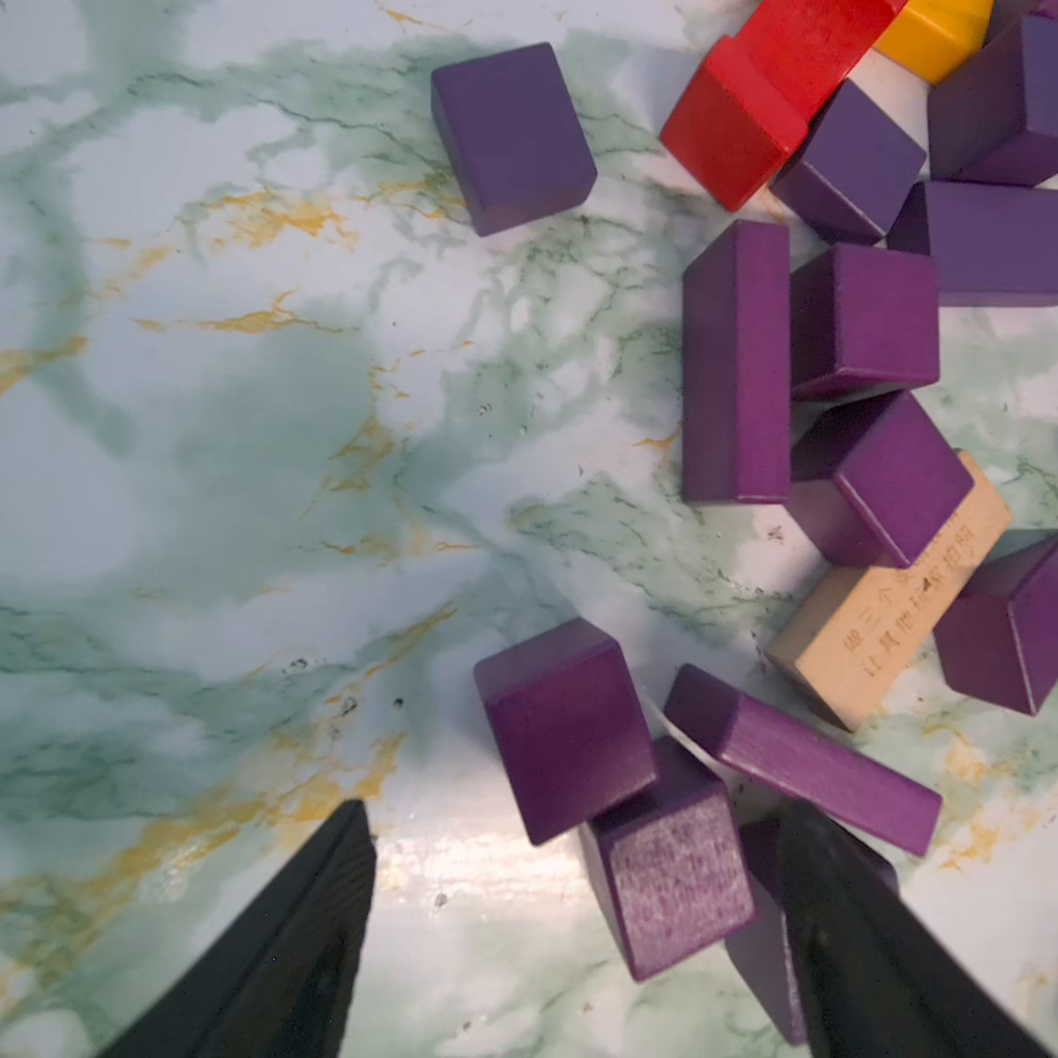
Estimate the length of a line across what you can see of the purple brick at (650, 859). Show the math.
True size ~ 3.0 cm
Endpoints: (601, 873), (737, 835)
Size in pixels = sqrt((737 - 601)**2 + (873 - 835)**2) = 141 px
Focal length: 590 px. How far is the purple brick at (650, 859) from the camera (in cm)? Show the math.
Distance = focal length * true size / size in pixels = 590 * 3.0 / 141 = 12.6 cm
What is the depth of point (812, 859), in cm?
8.3
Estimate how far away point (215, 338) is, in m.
0.133
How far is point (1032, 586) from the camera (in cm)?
16.1
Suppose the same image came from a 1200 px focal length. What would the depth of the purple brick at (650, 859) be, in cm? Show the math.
Distance = focal length * true size / size in pixels = 1200 * 3.0 / 141 = 25.5 cm
